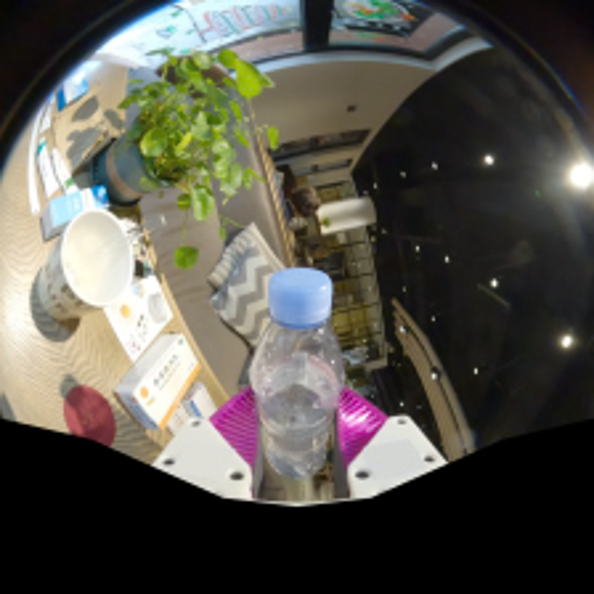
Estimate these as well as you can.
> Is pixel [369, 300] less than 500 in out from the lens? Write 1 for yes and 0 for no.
1
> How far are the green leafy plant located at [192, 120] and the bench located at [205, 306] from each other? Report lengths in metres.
0.841 m.
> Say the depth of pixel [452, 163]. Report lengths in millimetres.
1855 mm.
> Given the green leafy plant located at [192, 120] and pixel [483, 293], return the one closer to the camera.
The green leafy plant located at [192, 120].
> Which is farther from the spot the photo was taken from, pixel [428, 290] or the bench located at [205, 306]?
Pixel [428, 290].
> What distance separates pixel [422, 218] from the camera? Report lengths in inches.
122.8 in.
